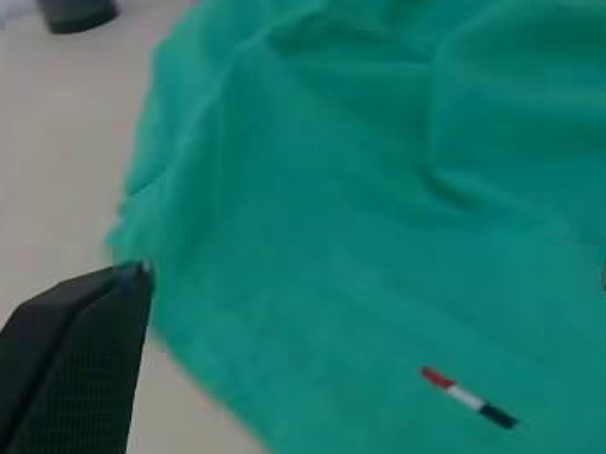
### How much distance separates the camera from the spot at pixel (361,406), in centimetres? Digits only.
18.6

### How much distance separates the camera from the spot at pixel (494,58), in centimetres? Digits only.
27.5

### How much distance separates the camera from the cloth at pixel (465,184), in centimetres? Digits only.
24.9

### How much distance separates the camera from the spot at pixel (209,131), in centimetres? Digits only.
24.9

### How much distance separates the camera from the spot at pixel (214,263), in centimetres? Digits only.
24.3

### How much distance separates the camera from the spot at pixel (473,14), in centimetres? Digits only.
29.9

